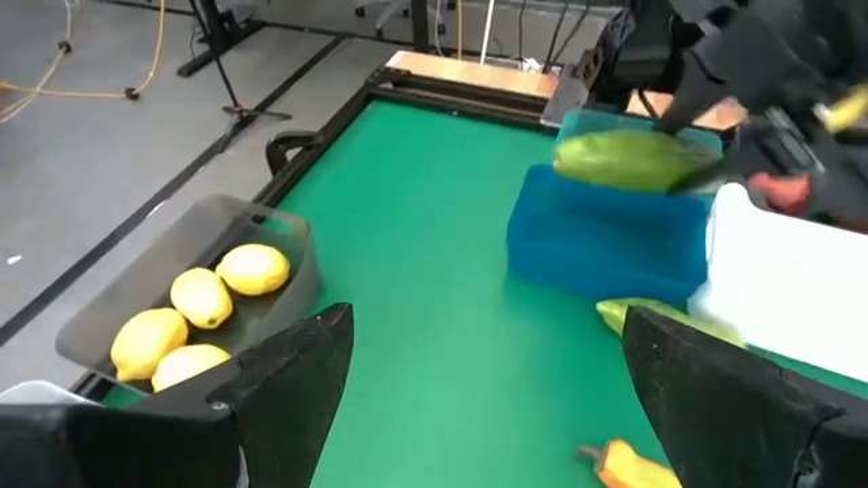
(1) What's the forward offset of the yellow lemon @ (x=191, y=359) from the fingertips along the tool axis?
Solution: 20.4cm.
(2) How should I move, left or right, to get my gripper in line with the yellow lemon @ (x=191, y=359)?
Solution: Left.
